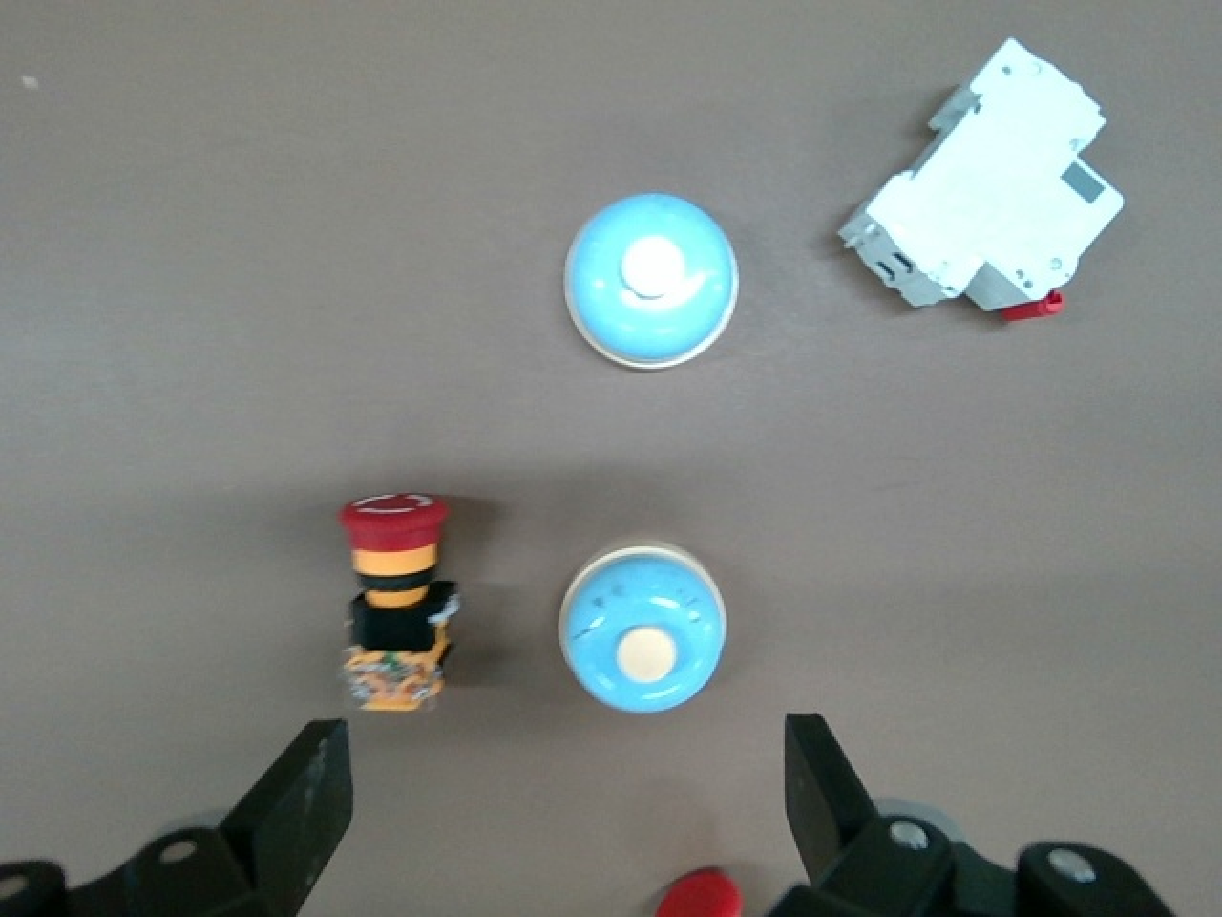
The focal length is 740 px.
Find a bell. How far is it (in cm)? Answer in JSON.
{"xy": [646, 631], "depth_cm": 26.0}
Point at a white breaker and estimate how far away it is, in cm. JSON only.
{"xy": [984, 180], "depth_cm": 24.5}
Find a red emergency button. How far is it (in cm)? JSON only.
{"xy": [398, 604], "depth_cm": 27.3}
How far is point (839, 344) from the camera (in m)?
0.29
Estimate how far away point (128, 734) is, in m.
0.30
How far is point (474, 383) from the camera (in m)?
0.29
